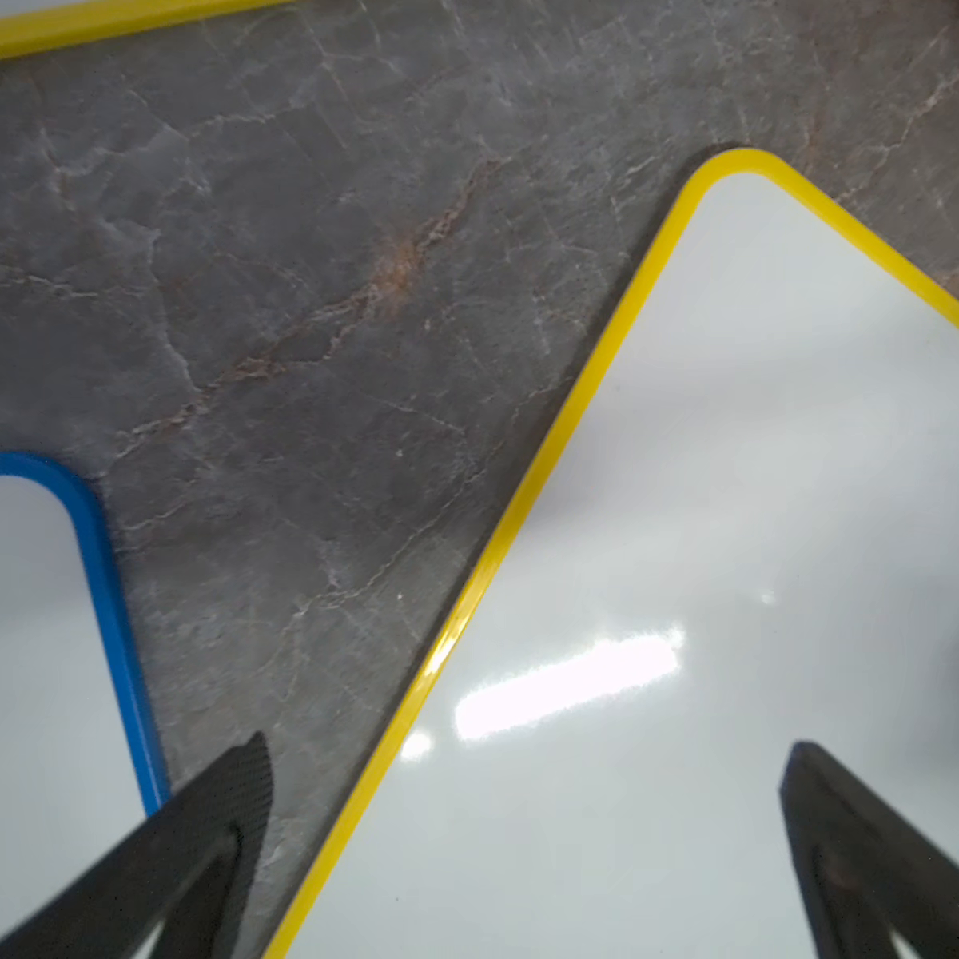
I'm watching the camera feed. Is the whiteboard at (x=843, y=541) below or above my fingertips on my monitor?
The whiteboard at (x=843, y=541) appears above the fingertips in the image.
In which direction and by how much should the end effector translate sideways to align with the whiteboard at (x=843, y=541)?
That's 10.5 centimeters to the right.
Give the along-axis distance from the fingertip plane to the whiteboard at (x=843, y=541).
8.1 centimeters or so.
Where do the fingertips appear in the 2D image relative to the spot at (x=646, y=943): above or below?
In the 2D image, the fingertips are above the spot at (x=646, y=943).
